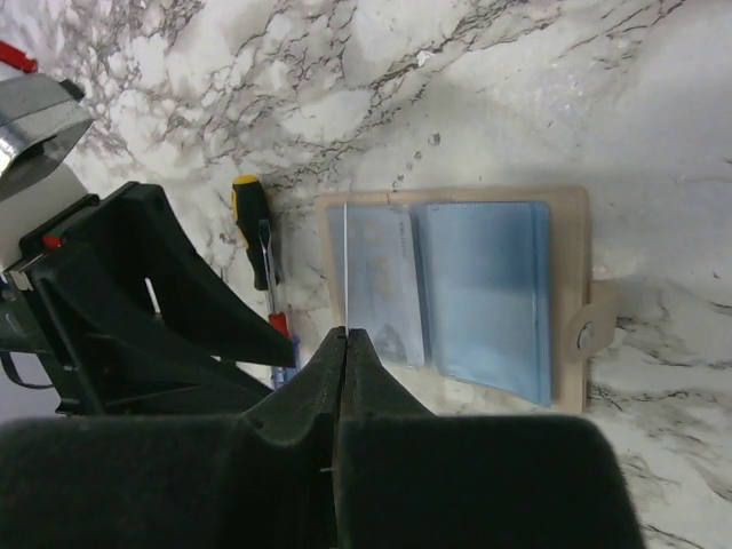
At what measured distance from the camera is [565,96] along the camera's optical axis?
173mm

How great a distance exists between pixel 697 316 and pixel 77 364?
0.250 meters

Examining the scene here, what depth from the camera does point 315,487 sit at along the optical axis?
0.054 metres

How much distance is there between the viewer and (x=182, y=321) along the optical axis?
24.6cm

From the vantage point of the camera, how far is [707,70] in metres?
0.143

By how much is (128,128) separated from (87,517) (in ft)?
1.632

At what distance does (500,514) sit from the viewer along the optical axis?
2.9 cm

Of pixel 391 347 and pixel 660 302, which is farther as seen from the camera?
pixel 391 347

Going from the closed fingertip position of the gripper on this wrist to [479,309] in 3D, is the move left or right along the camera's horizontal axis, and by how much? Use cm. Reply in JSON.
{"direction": "right", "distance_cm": 5.9}

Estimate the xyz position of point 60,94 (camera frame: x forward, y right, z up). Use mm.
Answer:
(164, -115, 68)

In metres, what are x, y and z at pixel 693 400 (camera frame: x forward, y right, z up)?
(0.174, 0.127, -0.048)

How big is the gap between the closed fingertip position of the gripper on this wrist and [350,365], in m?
0.043

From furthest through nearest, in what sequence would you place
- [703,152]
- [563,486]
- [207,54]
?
1. [207,54]
2. [703,152]
3. [563,486]

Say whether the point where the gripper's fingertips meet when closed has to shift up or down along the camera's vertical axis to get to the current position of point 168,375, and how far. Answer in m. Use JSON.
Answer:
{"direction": "down", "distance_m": 0.027}

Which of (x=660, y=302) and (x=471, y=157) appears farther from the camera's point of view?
(x=471, y=157)

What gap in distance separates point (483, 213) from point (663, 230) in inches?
2.81

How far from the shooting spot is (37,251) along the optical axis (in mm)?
184

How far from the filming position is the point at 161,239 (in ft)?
0.724

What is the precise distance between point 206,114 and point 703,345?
34.1 cm

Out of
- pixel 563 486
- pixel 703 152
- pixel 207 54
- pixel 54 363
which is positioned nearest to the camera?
pixel 563 486

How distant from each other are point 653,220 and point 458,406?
0.470 ft

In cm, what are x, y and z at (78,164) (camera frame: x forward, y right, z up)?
(57.2, -37.6, 14.7)

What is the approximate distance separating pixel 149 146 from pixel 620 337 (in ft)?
1.384

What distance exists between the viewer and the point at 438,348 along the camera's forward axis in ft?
0.795

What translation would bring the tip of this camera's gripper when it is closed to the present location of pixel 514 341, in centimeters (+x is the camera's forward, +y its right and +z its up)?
(5.9, 7.3, -1.0)

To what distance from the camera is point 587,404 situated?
0.204 metres

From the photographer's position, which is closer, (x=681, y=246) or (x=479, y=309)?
(x=681, y=246)
